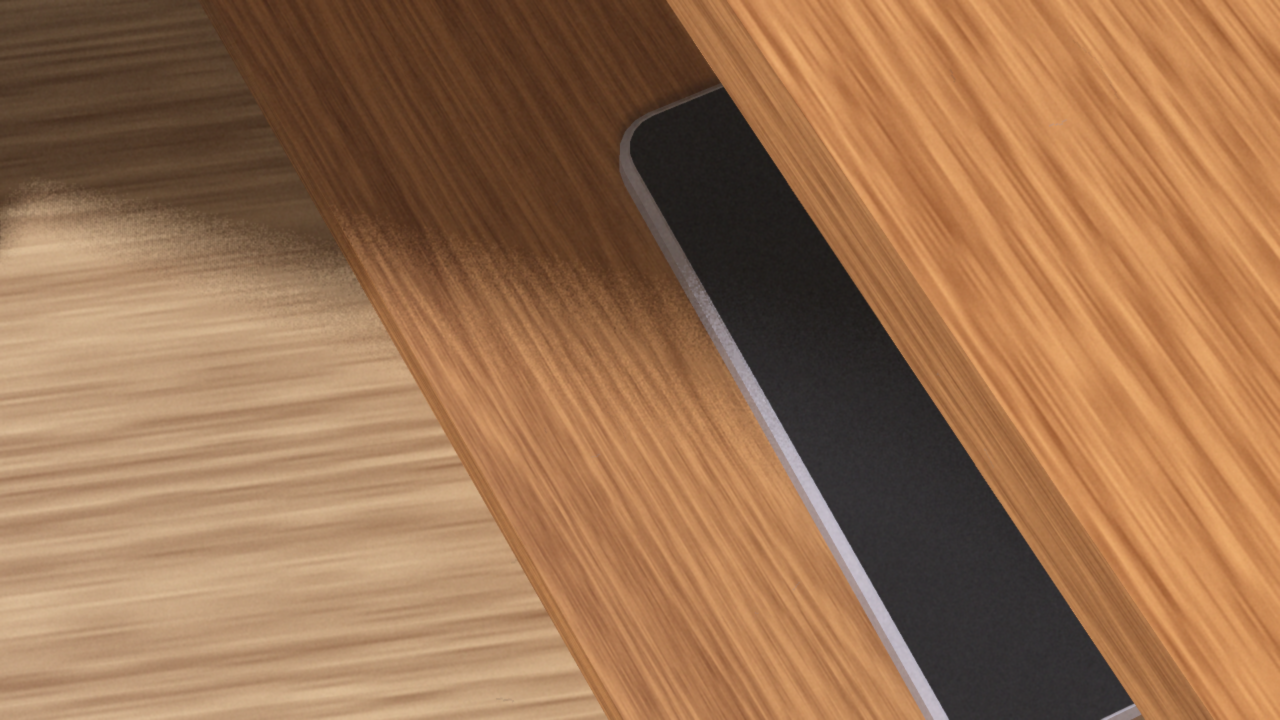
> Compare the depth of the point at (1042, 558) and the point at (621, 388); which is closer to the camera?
the point at (1042, 558)
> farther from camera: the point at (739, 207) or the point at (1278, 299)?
the point at (739, 207)
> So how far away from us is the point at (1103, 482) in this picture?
approximately 9.3 inches
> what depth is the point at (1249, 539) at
approximately 9.2 inches
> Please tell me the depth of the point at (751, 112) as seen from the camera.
approximately 10.5 inches
